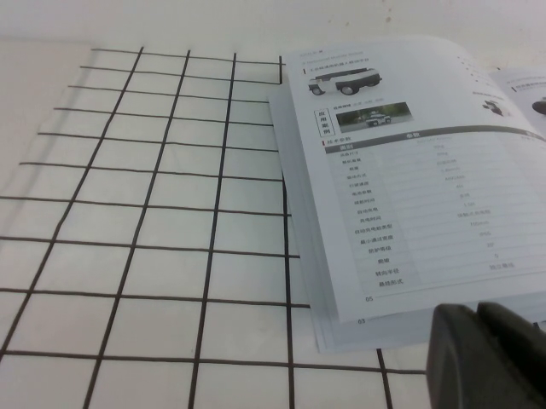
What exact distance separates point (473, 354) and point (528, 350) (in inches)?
0.40

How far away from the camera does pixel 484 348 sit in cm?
9.0

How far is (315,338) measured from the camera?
10.79 inches

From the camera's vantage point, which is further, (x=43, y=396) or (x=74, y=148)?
(x=74, y=148)

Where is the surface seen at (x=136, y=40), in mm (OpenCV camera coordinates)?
(-129, -165, 501)

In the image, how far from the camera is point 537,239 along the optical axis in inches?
11.09

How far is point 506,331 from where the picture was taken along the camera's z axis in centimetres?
9.6

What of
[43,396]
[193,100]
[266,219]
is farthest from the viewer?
[193,100]

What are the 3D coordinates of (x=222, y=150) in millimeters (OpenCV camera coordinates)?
(-36, -47, 392)

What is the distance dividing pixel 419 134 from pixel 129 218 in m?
0.20

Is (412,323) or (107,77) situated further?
(107,77)

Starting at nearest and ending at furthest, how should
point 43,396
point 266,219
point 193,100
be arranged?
1. point 43,396
2. point 266,219
3. point 193,100

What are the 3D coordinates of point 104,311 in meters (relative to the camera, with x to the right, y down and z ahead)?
(-0.088, 0.053, 0.276)

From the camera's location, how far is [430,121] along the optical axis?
1.176 ft

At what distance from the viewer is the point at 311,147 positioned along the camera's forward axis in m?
0.36

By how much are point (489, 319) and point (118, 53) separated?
1.511 ft

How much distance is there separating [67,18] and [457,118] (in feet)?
1.19

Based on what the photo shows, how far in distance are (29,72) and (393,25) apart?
13.26 inches

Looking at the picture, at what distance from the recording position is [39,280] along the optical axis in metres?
0.29

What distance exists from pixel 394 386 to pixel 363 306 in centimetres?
4.1

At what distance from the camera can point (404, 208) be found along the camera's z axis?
1.000 ft

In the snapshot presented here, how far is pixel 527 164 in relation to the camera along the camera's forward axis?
1.067 feet

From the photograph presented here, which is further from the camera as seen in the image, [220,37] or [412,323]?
[220,37]
